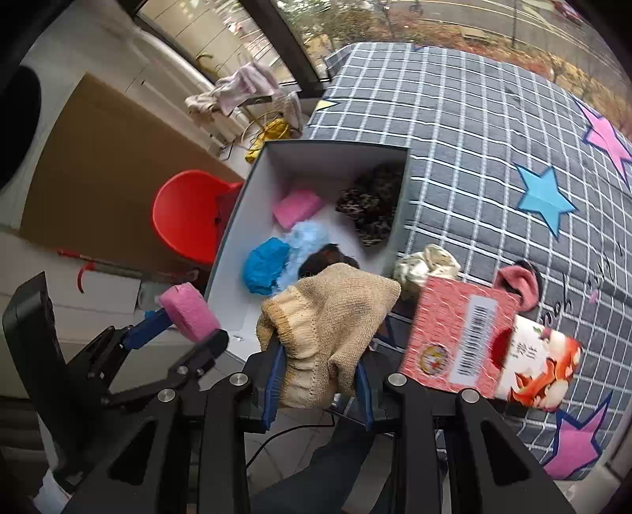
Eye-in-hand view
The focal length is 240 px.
depth at point (500, 131) (millimetres): 273
distance from camera to point (311, 266) (millimetres): 281
3D distance between point (500, 131) and point (299, 290) (millimetres): 430
point (261, 114) camera range (millimetres): 1094
straight-line distance point (274, 129) to point (324, 242) (millimetres): 998
